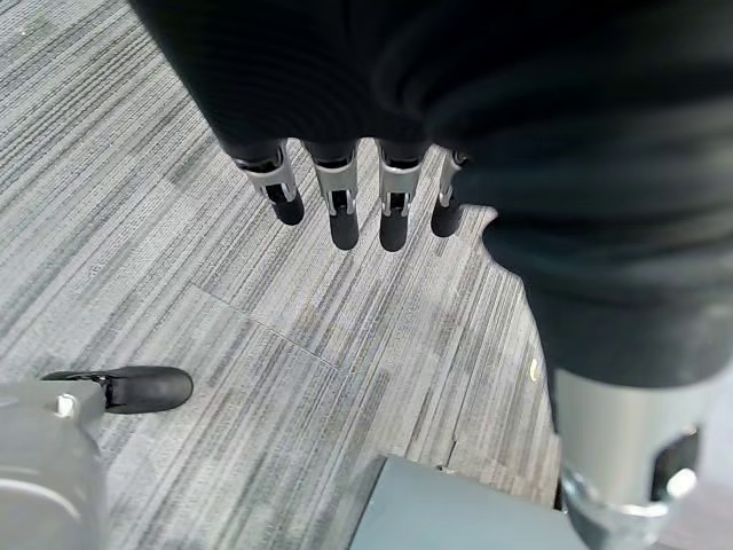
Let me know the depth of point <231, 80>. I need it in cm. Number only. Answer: 6.7
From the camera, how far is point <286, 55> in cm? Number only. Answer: 6.1
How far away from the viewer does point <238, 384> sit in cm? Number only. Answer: 57.9
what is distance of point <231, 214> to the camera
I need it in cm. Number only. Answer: 61.9
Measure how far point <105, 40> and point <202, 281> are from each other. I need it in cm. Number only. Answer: 42.1
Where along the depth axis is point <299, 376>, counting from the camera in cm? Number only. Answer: 62.9
